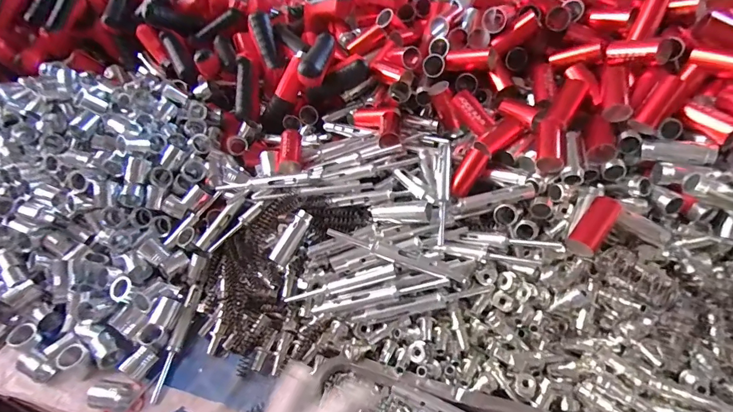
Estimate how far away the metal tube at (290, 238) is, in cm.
48.4
